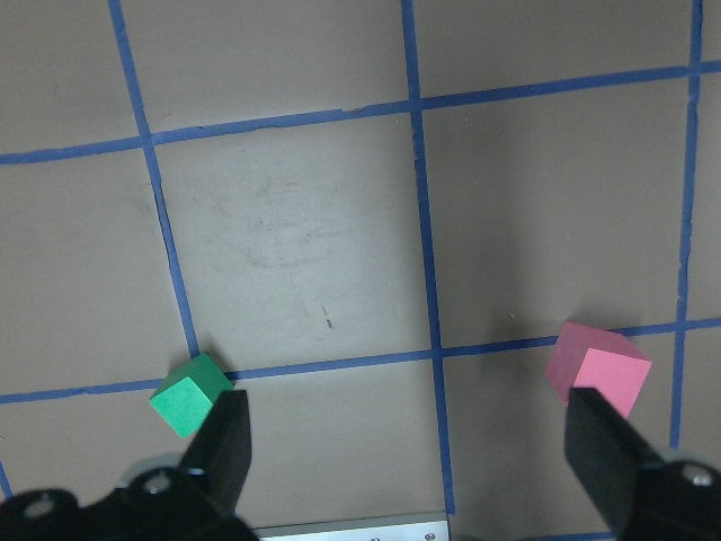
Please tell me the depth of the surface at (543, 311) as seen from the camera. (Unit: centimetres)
The depth is 51.0 centimetres.
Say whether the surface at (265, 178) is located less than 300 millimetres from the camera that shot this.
no
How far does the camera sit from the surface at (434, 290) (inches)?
Estimated at 19.8 inches.
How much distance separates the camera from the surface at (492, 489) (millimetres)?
The camera is 570 millimetres from the surface at (492, 489).
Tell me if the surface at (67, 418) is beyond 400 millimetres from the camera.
yes
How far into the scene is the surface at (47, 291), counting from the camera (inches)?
Somewhere near 19.8 inches.
